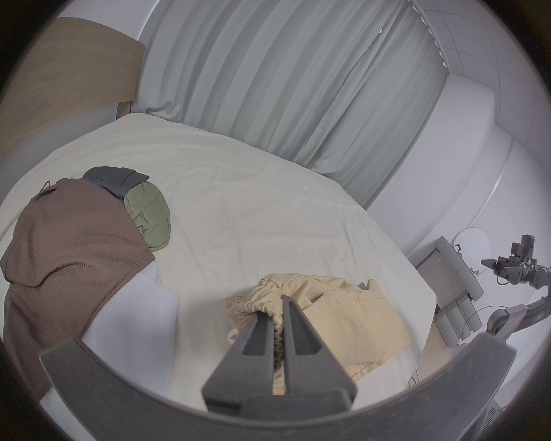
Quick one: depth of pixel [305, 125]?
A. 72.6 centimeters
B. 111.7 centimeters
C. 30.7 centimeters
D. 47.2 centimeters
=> B
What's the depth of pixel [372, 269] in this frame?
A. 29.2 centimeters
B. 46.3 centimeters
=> B
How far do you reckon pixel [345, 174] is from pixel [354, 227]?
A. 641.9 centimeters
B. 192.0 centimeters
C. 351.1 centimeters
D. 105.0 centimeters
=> D
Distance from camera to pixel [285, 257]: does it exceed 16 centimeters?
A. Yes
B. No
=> A
